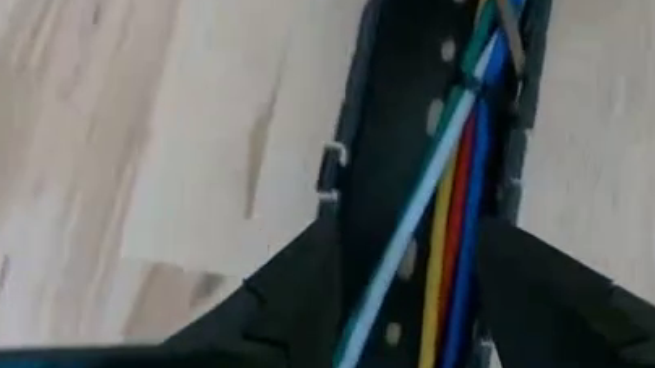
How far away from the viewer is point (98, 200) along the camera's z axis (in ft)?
0.657

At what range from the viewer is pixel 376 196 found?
0.595 ft

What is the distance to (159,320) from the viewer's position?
187 millimetres

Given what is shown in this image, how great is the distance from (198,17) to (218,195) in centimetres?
7.3

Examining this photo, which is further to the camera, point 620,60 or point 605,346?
point 620,60

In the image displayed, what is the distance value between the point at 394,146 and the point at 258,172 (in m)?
0.050

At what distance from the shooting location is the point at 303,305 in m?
0.069

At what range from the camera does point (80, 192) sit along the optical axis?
0.662ft

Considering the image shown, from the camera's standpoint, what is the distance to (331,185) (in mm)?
185

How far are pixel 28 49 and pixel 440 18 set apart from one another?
0.537 ft

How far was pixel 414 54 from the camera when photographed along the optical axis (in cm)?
18.8

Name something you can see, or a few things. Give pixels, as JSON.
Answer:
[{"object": "cables", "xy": [440, 216]}]

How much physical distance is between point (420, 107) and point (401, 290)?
0.064m

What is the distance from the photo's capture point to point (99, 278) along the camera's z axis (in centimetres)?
19.4

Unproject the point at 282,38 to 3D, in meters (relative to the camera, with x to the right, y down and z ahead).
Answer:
(-0.017, -0.057, 0.202)

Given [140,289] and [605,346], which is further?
[140,289]

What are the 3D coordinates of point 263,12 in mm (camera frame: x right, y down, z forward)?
(-25, -68, 205)
